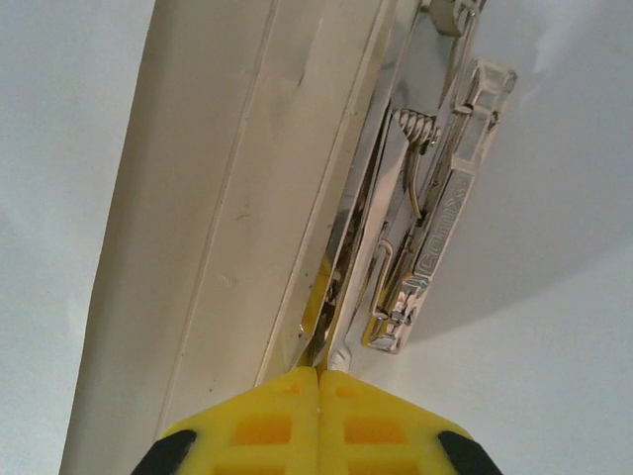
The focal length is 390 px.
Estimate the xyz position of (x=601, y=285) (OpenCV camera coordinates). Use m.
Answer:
(0.073, 0.011, 0.099)

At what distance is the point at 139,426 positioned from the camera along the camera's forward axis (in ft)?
0.312

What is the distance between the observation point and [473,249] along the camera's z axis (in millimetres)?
92

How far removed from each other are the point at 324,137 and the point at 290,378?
52 millimetres

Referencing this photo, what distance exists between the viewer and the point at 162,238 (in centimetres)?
8.4

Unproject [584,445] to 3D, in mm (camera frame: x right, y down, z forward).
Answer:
(78, 60, 113)

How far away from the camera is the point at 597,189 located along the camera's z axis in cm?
9.2

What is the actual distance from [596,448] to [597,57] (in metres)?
0.107

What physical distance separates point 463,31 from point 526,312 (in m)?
0.068

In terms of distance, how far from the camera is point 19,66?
7.3 cm

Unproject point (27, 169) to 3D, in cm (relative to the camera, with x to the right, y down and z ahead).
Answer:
(-5.8, -1.4, 7.7)

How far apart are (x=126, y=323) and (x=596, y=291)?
11.6cm

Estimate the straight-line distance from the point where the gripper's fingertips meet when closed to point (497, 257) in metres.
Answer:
0.054

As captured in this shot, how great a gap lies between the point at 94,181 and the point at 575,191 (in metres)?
0.107

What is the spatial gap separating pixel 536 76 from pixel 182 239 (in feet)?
0.277

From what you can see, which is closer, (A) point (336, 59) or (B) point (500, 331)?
(A) point (336, 59)

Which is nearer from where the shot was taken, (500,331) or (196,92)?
(196,92)

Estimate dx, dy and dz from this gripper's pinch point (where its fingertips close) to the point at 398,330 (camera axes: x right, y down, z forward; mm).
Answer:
(19, -14, 2)

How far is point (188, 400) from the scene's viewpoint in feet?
0.311

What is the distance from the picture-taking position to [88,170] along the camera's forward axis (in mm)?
79

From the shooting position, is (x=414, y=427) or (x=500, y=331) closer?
(x=414, y=427)

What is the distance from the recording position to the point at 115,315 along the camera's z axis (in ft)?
0.286

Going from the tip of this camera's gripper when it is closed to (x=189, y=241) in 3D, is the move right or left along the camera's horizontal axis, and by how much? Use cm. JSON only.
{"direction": "left", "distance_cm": 2.8}

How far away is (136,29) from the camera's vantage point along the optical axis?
0.073 m
